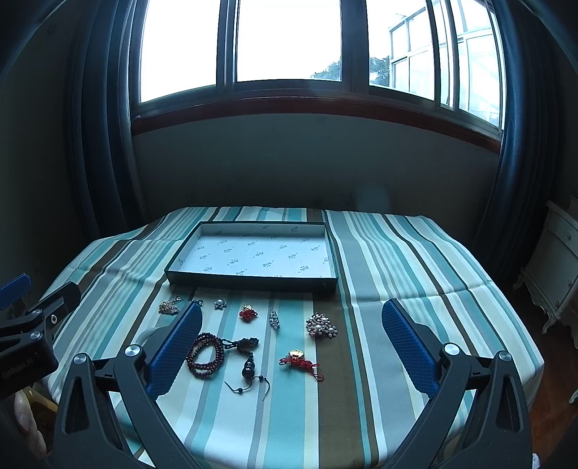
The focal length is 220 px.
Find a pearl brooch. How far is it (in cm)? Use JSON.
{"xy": [320, 325], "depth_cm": 31.5}
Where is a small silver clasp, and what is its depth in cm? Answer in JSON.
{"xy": [275, 319], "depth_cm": 32.7}
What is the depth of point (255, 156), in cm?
87.4
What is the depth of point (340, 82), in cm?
79.9
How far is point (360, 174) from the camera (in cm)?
89.9
